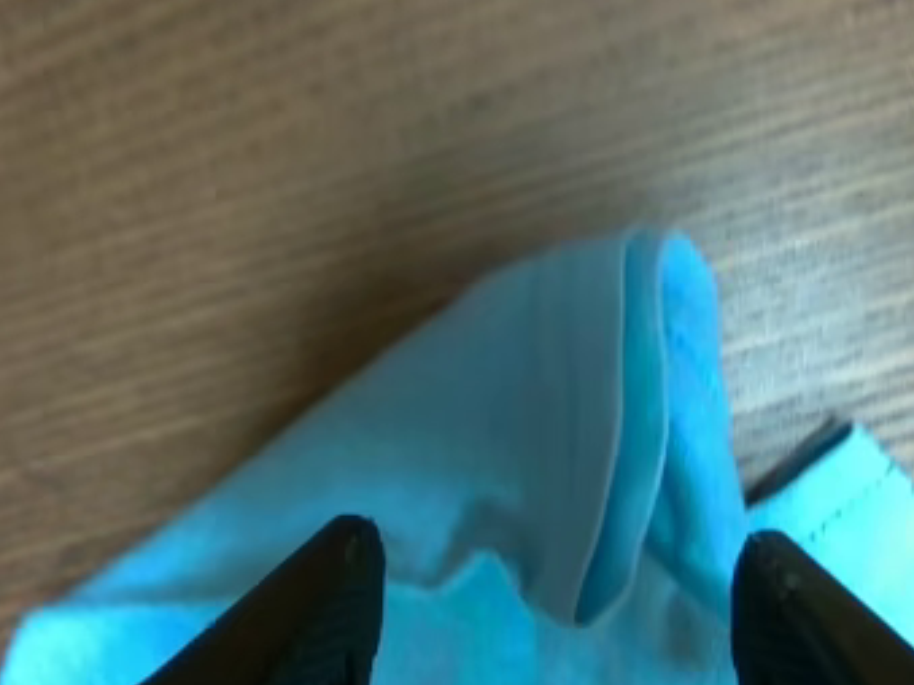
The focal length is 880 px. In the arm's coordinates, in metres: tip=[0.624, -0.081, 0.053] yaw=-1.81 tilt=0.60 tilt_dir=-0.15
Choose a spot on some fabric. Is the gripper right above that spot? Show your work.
Fabric: at (521, 440)
Going straight down, the gripper lands at: (572, 513)
Gap right in the picture ≈ -0.008 m
Gap up in the picture ≈ 0.010 m
Picture right, in the arm's axes = (cos(yaw), sin(yaw)) = (cos(-1.81), sin(-1.81)) = (-0.237, -0.972)
Picture up, in the arm's axes = (-sin(yaw), cos(yaw)) = (0.972, -0.237)
Move = gap right × picture right + gap up × picture up = -0.008 × (-0.237, -0.972) + 0.010 × (0.972, -0.237) = (0.012, 0.005) m
Target = tip + move = (0.624, -0.081) + (0.012, 0.005) = (0.636, -0.076) m
Length of the move = √(0.012² + 0.005²) = 0.013 m
Lined up (within 0.02 m)? 0.013 < 0.02, so yes
